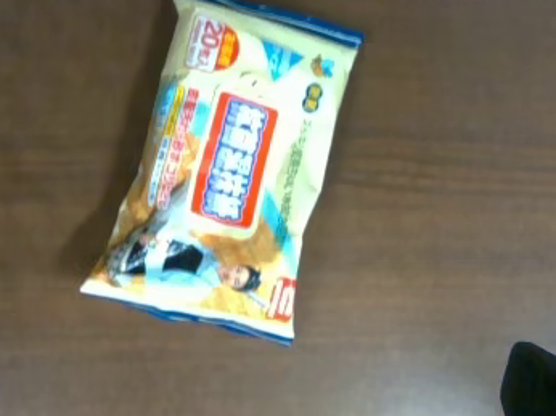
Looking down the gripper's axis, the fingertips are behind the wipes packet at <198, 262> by 198 millimetres.
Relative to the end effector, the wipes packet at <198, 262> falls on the left.
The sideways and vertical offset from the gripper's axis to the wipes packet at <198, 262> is 32 millimetres left and 108 millimetres down.
